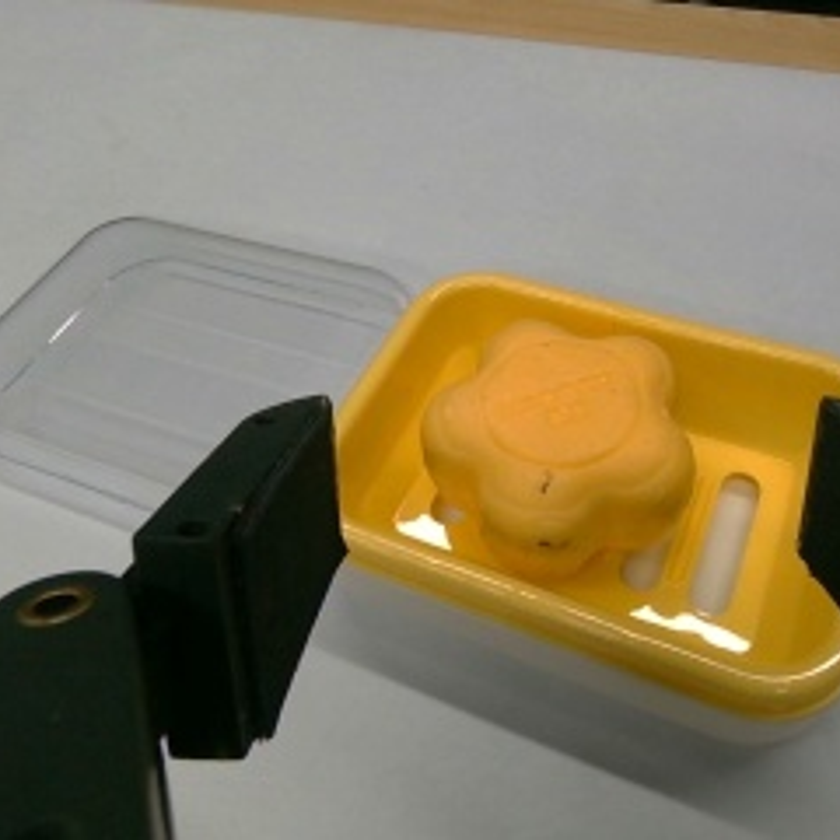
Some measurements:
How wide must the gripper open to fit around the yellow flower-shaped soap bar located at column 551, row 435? Close to 56 mm.
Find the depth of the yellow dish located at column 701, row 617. Maybe 180 mm.
